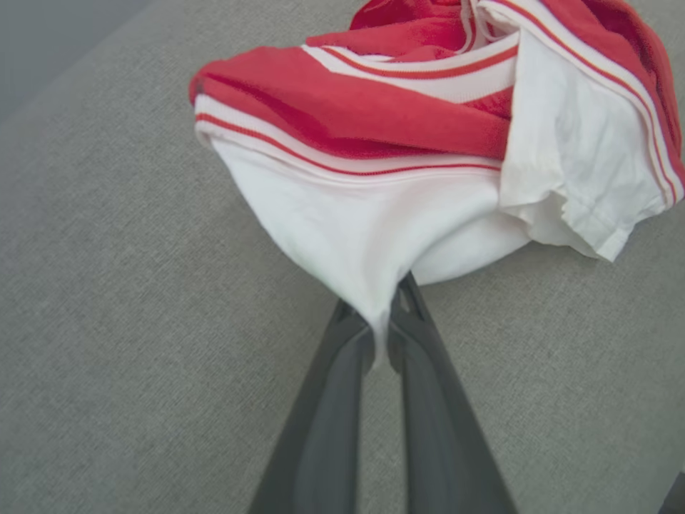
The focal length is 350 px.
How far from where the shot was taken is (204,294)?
193mm

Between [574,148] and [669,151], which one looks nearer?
[574,148]

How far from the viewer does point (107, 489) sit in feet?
0.566

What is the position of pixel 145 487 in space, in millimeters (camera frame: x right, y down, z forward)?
(-95, 111, 172)

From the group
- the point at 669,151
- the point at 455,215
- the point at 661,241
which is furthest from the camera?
the point at 661,241

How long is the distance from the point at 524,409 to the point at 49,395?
0.814 ft

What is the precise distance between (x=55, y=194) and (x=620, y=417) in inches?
14.03

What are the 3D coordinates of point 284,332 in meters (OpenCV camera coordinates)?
(-0.030, 0.040, 0.187)

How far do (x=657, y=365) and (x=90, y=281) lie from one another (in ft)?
1.087

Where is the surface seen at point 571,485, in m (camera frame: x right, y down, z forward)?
(0.123, 0.123, 0.178)

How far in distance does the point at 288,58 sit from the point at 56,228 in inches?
6.96

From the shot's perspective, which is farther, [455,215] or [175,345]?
[175,345]

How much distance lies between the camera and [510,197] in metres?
0.122

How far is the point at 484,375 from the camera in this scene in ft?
0.604

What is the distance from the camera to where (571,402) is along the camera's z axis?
0.184m

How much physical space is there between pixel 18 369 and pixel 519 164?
0.855 ft

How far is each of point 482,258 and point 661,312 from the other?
156 mm

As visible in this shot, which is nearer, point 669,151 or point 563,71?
point 563,71

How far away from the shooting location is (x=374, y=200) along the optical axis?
12.1cm

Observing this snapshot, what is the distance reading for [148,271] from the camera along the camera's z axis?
0.197 m

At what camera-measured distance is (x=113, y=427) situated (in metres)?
0.179

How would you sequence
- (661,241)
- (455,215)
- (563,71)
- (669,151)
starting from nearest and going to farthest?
(455,215) < (563,71) < (669,151) < (661,241)

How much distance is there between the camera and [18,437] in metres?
0.179
